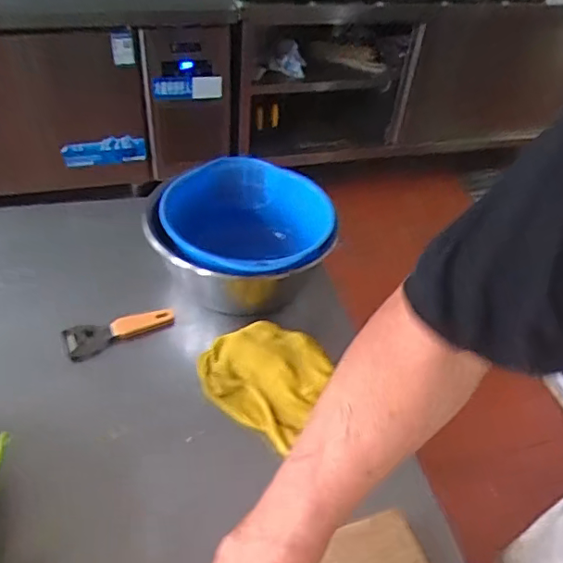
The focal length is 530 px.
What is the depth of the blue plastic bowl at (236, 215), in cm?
78.8
